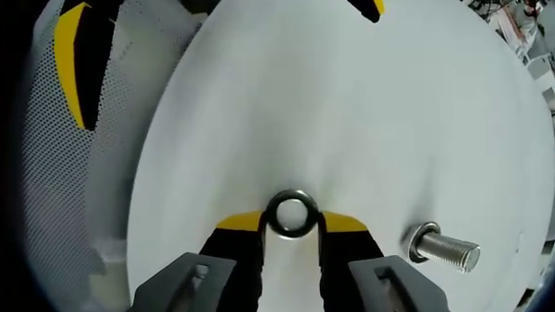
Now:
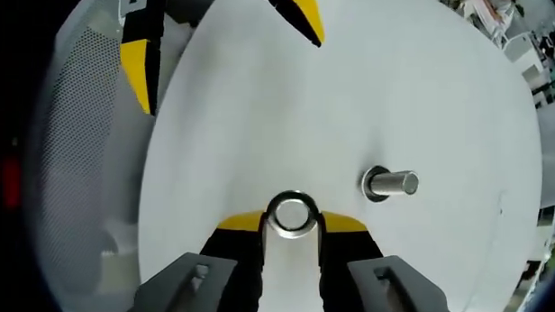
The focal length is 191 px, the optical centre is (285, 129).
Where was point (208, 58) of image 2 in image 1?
[218, 56]
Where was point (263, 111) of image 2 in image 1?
[292, 141]
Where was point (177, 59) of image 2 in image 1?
[181, 53]
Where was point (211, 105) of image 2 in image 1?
[218, 124]
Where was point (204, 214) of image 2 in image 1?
hidden
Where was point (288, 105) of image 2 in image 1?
[328, 136]
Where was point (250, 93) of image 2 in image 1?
[274, 112]
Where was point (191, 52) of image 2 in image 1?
[197, 47]
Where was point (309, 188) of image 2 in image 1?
hidden
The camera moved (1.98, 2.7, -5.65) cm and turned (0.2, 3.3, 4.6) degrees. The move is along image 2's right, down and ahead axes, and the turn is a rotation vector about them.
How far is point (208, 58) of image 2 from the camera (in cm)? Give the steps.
Same point in image 1: (218, 56)
Lens distortion: too large to triangulate
Depth ~ 20.9 cm
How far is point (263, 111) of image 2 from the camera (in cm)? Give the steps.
Same point in image 1: (292, 141)
Lens distortion: small
Without the rotation = (292, 141) rotated by (-0.2, -3.3, -4.6) degrees = (282, 142)
Shift in y = 142 - 111 = 31 px
Pixels from centre = 142 - 129 = 13 px
Depth = (focal length * move down - pixels from centre * move ahead) / shift = (191 * 2.7 - 13 * (-5.65)) / 31 = (515.7 - (-73.45)) / 31 = 589.15 / 31 = 19.0 cm
